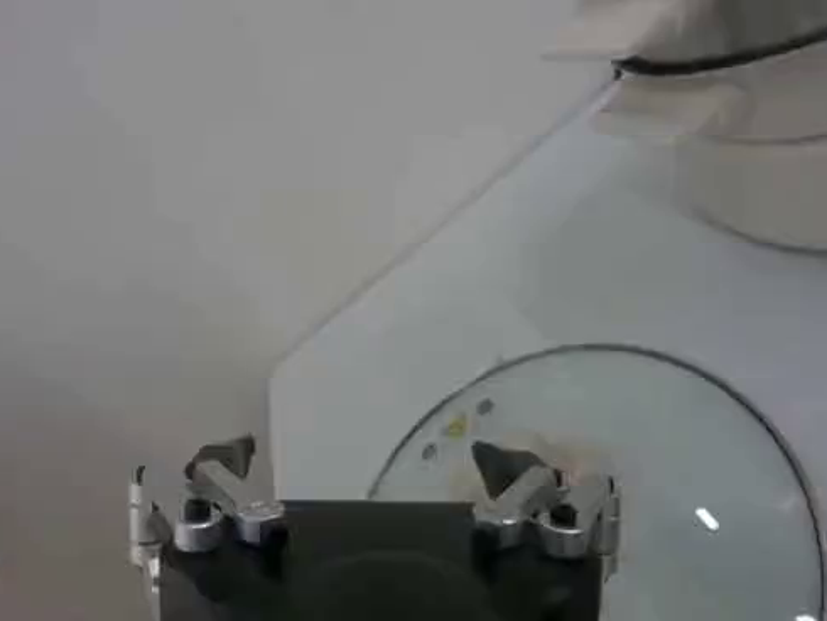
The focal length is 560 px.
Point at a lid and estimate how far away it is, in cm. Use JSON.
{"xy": [608, 409], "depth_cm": 35.4}
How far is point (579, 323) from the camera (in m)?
0.426
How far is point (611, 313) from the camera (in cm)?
41.1
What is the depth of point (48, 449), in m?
0.781
